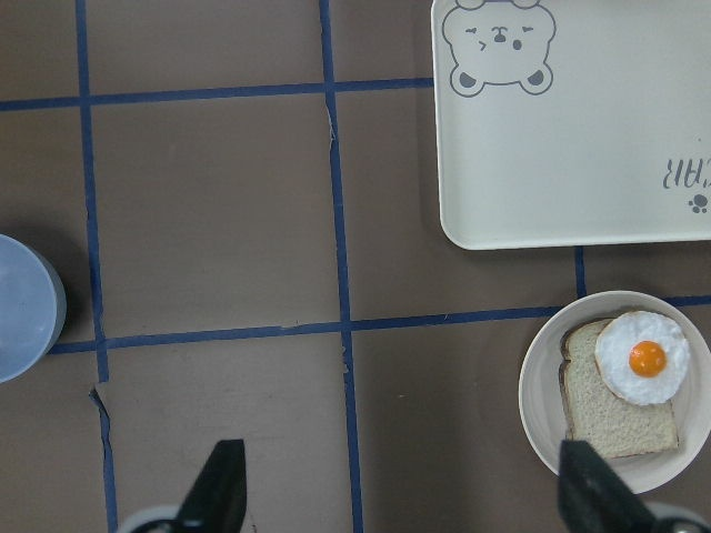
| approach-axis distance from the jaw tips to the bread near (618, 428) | 33 centimetres |
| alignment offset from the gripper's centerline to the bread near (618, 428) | 24 centimetres to the right; 14 centimetres down |
